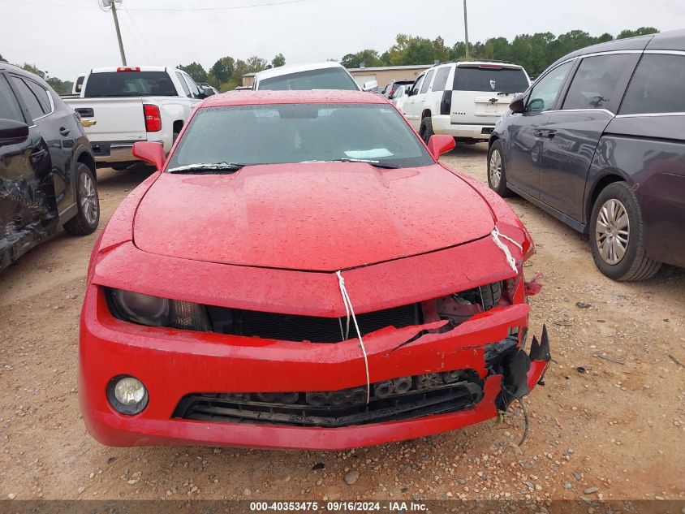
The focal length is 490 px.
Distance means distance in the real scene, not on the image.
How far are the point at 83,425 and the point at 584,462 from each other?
2.26 m

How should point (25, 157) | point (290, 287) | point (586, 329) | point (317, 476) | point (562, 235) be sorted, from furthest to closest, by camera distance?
point (562, 235)
point (25, 157)
point (586, 329)
point (317, 476)
point (290, 287)

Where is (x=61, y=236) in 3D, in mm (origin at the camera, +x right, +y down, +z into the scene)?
(-3006, -217, 5191)

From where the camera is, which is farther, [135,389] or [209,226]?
[209,226]

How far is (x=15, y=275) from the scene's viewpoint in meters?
4.18

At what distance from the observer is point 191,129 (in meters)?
3.16

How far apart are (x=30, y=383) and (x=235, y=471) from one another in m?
1.41

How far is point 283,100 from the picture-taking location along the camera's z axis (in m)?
3.34

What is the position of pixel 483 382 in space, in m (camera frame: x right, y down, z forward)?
(0.52, 0.47, 1.81)

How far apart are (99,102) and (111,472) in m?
6.13

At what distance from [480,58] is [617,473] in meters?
70.5

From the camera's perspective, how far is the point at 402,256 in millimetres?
1817

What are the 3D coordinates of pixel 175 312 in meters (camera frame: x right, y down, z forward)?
(-0.61, 0.20, 1.77)

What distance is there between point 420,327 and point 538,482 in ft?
2.84

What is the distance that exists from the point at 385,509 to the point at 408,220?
45.0 inches

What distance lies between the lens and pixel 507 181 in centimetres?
569

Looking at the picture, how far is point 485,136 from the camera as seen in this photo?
8911mm

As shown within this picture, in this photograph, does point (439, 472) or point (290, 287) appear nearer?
point (290, 287)

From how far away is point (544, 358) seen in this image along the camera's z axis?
1.95 m

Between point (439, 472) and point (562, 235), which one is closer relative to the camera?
point (439, 472)

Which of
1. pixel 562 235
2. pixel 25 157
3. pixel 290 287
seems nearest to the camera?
pixel 290 287

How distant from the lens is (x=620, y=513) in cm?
178

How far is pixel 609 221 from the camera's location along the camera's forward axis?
11.9 ft
